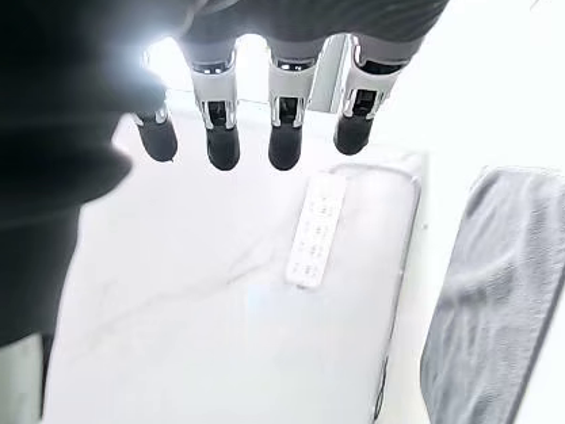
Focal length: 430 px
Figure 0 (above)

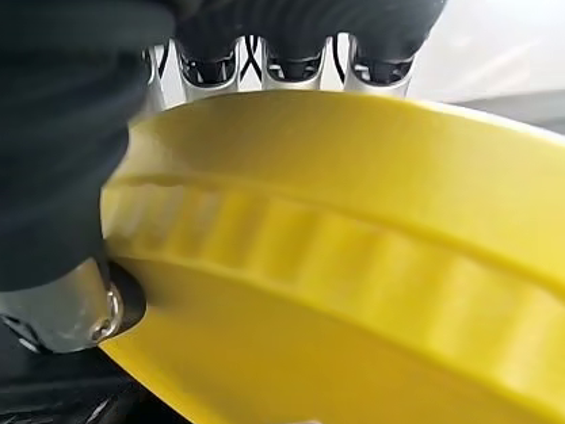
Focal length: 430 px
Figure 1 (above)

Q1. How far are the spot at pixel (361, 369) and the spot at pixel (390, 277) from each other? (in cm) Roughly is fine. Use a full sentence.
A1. The 3D distance between the spot at pixel (361, 369) and the spot at pixel (390, 277) comes to 2 centimeters.

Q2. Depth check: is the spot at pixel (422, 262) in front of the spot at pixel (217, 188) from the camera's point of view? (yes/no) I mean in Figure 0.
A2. Yes

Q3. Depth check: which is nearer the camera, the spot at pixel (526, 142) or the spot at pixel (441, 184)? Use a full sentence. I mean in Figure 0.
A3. Comparing how far the spot at pixel (526, 142) and the spot at pixel (441, 184) are from the camera, the nearer is the spot at pixel (526, 142).

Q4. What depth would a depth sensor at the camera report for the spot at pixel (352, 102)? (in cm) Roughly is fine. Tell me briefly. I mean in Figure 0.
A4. The depth of the spot at pixel (352, 102) is 15 centimeters.

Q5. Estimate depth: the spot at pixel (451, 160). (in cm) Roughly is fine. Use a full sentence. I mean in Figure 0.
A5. Measured from the camera, the spot at pixel (451, 160) is 65 centimeters away.

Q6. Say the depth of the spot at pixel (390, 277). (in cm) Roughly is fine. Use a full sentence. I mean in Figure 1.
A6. Seen from the camera, the spot at pixel (390, 277) lies at a depth of 7 centimeters.

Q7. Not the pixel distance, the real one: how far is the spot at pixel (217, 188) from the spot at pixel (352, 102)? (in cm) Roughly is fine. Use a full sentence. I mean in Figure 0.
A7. The distance of the spot at pixel (217, 188) from the spot at pixel (352, 102) is about 74 centimeters.

